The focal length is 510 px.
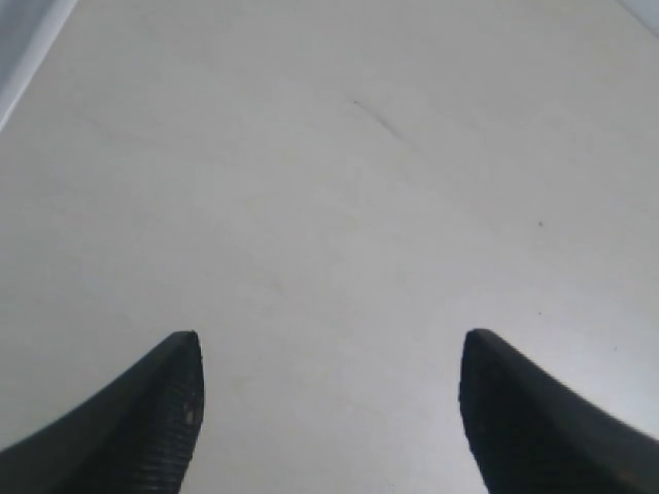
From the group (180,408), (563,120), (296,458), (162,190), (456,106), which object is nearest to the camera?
(180,408)

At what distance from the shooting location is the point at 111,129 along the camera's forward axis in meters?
0.210

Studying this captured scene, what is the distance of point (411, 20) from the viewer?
0.265 meters

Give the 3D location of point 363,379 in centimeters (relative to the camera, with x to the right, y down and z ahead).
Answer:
(1.8, 7.8, 25.8)

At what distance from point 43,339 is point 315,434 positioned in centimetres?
12.9

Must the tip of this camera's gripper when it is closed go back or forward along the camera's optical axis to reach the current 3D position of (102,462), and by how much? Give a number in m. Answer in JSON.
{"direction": "back", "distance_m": 0.050}

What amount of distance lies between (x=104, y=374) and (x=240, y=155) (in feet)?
0.356

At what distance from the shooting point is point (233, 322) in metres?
0.231

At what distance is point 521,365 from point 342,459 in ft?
0.599

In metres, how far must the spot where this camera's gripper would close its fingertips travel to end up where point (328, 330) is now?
0.131

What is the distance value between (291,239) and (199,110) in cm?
7.2

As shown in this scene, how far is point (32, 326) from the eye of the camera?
7.89 inches

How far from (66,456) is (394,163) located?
0.215 meters

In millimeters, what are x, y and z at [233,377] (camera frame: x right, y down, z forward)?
(-43, 69, 232)

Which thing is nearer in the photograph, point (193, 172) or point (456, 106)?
point (193, 172)

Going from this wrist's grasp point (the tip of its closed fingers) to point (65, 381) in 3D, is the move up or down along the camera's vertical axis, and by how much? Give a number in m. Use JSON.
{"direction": "down", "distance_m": 0.029}

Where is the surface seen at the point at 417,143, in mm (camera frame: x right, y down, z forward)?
(47, -44, 268)

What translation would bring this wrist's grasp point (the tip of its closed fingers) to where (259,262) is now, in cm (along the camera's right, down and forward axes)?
(-3.3, -1.7, 11.6)

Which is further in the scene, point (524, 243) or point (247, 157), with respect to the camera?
point (524, 243)

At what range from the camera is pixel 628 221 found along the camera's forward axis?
330 mm

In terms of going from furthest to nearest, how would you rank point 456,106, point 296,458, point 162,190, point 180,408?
point 456,106 > point 296,458 > point 162,190 > point 180,408

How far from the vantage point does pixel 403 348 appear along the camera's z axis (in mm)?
267

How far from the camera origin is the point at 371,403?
10.23 inches

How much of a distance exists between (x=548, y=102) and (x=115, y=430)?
0.971 feet

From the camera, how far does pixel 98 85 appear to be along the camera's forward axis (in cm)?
20.8

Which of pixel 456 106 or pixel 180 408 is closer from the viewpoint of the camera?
pixel 180 408

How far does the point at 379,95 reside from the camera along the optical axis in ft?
0.848
